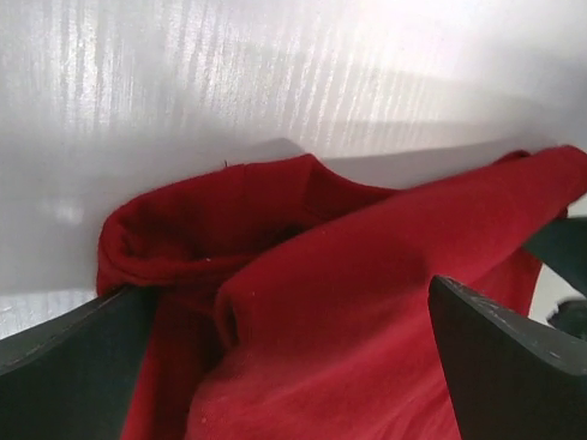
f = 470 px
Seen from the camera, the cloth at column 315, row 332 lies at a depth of 13.9 cm.
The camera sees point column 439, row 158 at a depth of 20.5 cm.
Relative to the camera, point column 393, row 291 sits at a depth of 15.1 cm.
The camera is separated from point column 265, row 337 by 13.1 cm.
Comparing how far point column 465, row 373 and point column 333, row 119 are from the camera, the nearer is point column 465, row 373.
